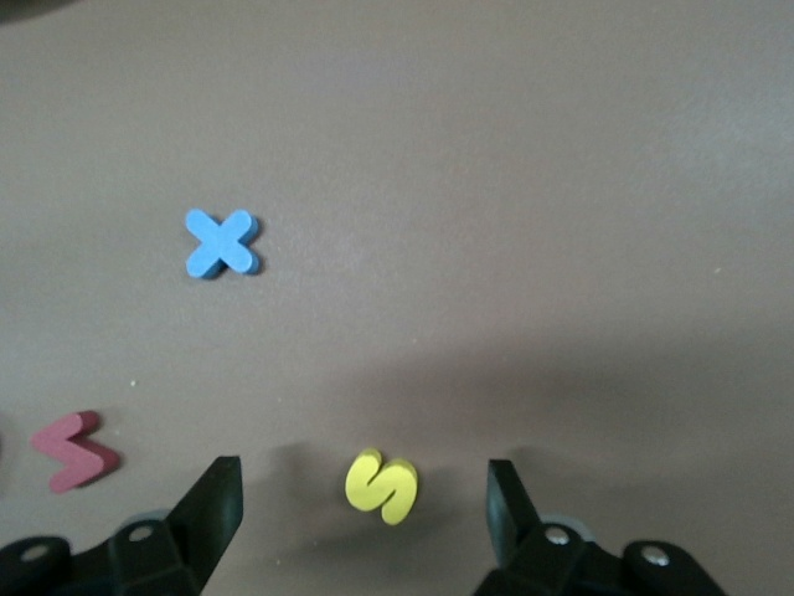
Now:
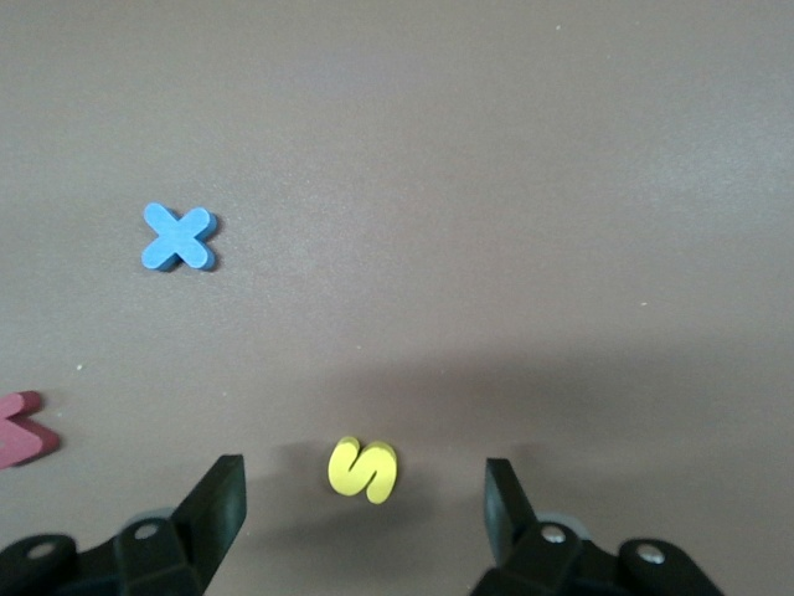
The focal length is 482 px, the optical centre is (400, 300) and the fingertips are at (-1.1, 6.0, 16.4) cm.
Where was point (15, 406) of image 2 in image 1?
[74, 427]
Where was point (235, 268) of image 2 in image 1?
[280, 270]
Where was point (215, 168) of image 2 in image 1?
[252, 169]
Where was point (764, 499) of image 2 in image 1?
out of view
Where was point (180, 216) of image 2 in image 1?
[221, 221]
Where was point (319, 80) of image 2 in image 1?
[350, 69]
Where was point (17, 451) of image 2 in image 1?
[80, 471]
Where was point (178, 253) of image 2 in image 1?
[222, 259]
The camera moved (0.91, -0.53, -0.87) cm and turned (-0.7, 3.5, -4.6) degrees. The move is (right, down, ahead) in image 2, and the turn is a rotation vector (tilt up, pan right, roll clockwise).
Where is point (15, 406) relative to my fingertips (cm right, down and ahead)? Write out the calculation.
Same point in image 1: (74, 427)
Lens distortion: small
Corrected for the turn = (74, 427) rotated by (0.7, -3.5, 4.6) degrees = (21, 398)
Shift in y = 398 - 406 = -8 px, too small to triangulate
Depth: about 17.4 cm
Right of the camera: about -14.1 cm
Down from the camera: about 3.9 cm
Offset = (right, down, depth) - fingertips = (-14.1, 3.9, 17.4) - (-1.1, 6.0, 16.4) = (-13.0, -2.1, 1.0) cm
Between the fingers? no
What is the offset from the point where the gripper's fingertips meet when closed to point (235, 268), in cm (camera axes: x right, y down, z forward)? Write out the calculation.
Same point in image 1: (280, 270)
Lens distortion: small
Corrected for the turn = (280, 270) rotated by (0.7, -3.5, 4.6) degrees = (251, 253)
Shift in x = 251 - 235 = 16 px
Pixels from centre = 251 - 400 = -149 px
Depth = (focal length * move right - pixels from centre * move ahead) / shift = (482 * 0.91 - (-149) * (-0.87)) / 16 = (438.62 - 129.63) / 16 = 308.99 / 16 = 19.3 cm
Right of the camera = (x - centre x) * depth / focal length = (235 - 400) * 19.3 / 482 = -6.6 cm
Down from the camera = (y - centre y) * depth / focal length = (268 - 300) * 19.3 / 482 = -1.3 cm
Offset = (right, down, depth) - fingertips = (-6.6, -1.3, 19.3) - (-1.1, 6.0, 16.4) = (-5.5, -7.3, 2.9) cm
Between the fingers? no
